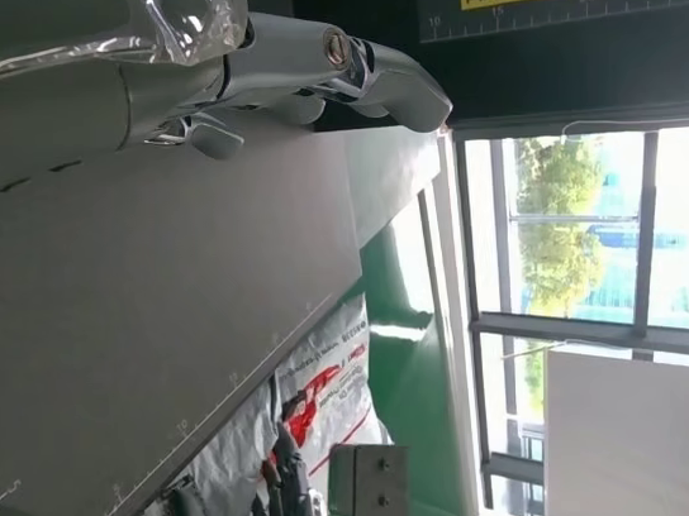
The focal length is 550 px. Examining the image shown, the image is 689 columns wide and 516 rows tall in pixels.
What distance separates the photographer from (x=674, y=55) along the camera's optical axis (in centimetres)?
25.7

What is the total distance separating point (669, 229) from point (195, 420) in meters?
1.439

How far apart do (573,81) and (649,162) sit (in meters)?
1.275

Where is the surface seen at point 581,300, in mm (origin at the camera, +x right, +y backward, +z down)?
(653, -1552, 117)

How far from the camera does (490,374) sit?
1.764 m

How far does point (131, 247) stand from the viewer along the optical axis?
0.234 meters

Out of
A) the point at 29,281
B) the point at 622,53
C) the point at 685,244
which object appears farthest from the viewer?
the point at 685,244

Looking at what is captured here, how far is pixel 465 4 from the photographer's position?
0.936 feet

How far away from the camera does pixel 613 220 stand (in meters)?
1.461

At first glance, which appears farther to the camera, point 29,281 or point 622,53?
point 622,53

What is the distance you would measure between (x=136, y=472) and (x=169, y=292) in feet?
0.266

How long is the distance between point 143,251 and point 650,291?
4.953ft

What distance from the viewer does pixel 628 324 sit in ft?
4.944

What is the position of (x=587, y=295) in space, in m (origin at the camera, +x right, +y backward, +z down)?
(0.663, -1.542, 0.102)

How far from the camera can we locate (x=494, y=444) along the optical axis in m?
1.856

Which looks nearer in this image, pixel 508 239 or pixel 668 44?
pixel 668 44

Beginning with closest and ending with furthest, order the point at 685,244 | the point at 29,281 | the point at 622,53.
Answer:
the point at 29,281 < the point at 622,53 < the point at 685,244

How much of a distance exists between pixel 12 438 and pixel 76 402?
28 millimetres

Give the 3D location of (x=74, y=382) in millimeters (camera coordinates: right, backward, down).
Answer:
(-106, -206, 49)

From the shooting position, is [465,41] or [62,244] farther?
[465,41]

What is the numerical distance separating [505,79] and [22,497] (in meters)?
0.289

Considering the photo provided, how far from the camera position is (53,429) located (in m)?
0.198

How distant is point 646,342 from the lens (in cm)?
146.5
